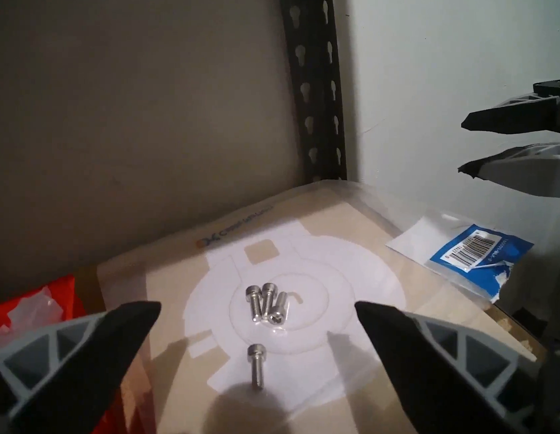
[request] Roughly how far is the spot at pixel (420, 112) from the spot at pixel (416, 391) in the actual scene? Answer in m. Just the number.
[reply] 0.435
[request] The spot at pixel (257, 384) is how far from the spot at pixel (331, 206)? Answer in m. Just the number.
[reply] 0.167
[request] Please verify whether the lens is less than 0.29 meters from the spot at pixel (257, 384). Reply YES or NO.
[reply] YES
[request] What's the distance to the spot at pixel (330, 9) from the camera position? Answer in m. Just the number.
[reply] 0.293
